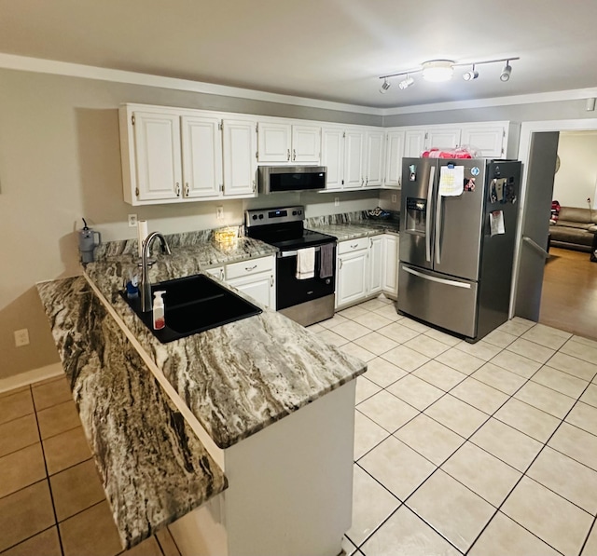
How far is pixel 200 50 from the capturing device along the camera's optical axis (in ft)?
8.20

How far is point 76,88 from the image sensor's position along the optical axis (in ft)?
9.73

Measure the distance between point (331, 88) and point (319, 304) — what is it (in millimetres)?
2117

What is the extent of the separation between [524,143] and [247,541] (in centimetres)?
425

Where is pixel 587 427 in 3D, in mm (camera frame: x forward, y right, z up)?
(2738, 1965, -1016)

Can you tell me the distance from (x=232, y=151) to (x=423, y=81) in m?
1.72

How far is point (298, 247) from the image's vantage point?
3.88 m

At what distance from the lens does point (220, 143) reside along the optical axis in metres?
3.50

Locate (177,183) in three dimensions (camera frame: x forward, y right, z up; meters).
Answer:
(3.32, -1.00, 0.79)

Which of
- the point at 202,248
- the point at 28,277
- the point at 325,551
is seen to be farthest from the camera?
the point at 202,248

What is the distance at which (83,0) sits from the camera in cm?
173

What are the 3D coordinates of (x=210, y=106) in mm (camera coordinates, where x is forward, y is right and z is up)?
(3643, -798, 1554)

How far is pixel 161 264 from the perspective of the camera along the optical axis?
3.09m

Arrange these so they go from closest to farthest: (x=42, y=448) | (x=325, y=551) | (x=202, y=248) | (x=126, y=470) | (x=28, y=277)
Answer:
1. (x=126, y=470)
2. (x=325, y=551)
3. (x=42, y=448)
4. (x=28, y=277)
5. (x=202, y=248)

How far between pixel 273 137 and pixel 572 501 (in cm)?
350

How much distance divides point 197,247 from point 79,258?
956mm

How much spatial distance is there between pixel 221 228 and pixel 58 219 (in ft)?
4.61

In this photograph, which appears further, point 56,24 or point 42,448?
point 42,448

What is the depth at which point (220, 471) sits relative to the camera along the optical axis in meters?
1.26

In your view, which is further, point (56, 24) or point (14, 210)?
point (14, 210)

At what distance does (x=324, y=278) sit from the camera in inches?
167

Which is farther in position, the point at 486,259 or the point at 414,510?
the point at 486,259

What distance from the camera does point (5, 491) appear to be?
2.17 m
